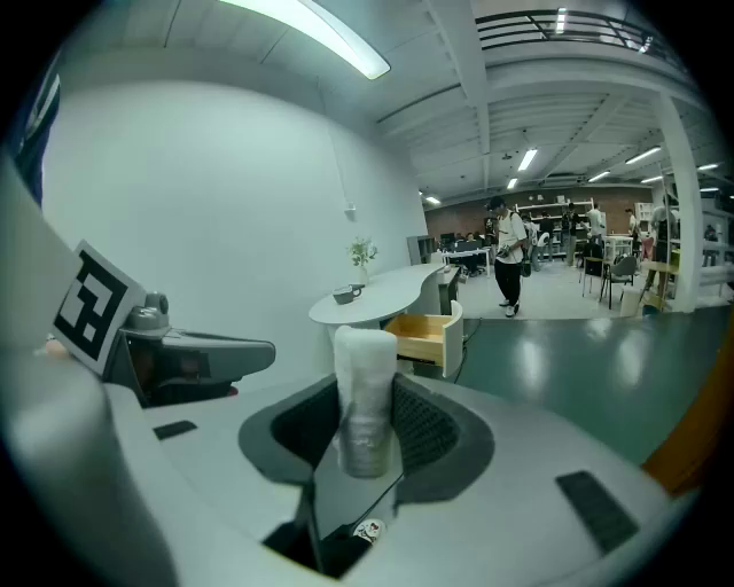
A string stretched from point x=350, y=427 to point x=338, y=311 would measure 507 mm.
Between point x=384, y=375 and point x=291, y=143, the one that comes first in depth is point x=384, y=375.
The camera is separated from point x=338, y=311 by 587 mm.
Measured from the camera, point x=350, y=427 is 88 mm away.
